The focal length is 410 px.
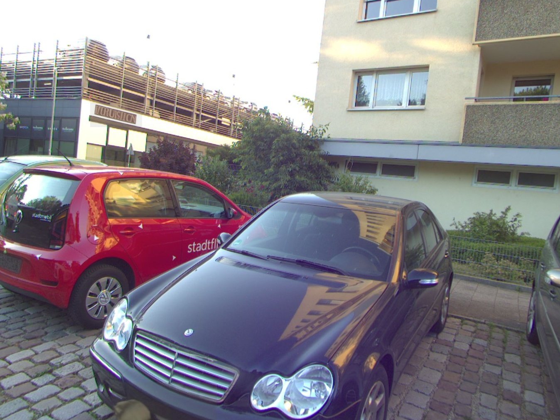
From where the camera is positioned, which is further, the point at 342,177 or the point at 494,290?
the point at 342,177

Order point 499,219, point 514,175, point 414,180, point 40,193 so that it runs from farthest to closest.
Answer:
point 414,180 → point 514,175 → point 499,219 → point 40,193

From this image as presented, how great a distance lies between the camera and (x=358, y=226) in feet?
16.6

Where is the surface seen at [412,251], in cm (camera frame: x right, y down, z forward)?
(102, 31, 319)

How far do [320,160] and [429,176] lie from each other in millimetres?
3215

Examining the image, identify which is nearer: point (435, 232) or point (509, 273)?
point (435, 232)

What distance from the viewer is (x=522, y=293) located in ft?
22.2

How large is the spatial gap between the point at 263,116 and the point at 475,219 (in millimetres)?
7468

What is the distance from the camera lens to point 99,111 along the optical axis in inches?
1124

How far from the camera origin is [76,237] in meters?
3.67

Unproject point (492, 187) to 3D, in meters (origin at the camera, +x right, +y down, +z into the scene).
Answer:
(5.77, -0.59, 11.21)

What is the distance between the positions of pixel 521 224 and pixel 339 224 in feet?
30.6

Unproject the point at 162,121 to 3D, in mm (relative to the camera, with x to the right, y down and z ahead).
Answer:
(-9586, -6943, 33182)

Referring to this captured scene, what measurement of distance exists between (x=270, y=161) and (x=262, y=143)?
2.17 feet

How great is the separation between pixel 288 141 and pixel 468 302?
8.71 m

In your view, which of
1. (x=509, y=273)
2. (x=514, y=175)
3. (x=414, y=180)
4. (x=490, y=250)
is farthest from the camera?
(x=414, y=180)

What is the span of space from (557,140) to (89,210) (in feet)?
35.0

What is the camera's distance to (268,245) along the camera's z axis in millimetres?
3810

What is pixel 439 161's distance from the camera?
36.9 feet

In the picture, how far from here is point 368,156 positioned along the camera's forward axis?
40.3ft

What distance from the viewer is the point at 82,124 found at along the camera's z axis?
27.7 m

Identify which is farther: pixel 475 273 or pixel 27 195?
pixel 475 273

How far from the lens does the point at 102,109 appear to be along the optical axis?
94.3 ft
